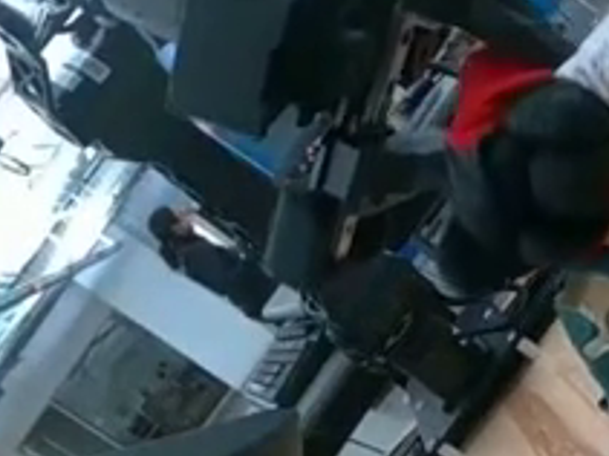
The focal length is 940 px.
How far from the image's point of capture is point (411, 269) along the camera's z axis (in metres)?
0.750

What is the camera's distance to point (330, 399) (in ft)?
3.599

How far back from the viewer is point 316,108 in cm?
33.8

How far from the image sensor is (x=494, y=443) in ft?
2.265

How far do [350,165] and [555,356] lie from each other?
420mm

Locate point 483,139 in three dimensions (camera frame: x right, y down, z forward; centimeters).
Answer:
(5.2, -2.5, 26.8)

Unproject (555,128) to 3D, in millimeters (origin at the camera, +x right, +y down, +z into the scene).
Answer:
(67, -27, 248)

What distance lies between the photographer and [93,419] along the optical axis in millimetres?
4717

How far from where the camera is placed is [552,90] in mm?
255

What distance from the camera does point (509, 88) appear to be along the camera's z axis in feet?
0.904

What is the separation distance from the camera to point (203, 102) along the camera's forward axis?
327 mm

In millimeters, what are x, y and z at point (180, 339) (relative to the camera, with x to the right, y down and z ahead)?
(-615, 570, 4861)

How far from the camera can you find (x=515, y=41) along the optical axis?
298mm
